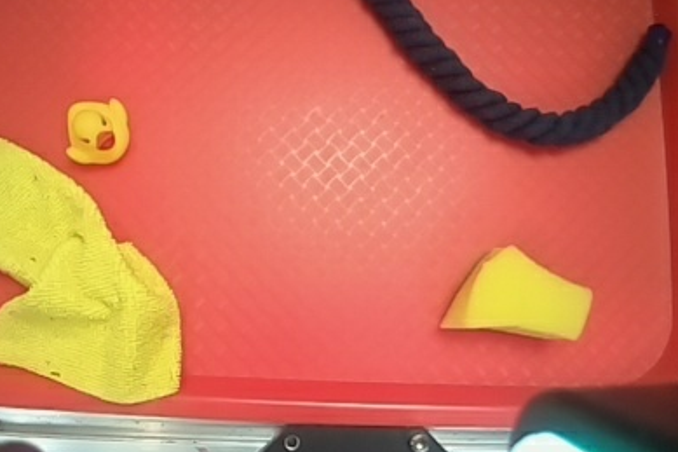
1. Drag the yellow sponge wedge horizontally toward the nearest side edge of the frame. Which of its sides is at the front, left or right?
Right
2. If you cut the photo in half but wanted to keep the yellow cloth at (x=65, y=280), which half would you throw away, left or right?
Right
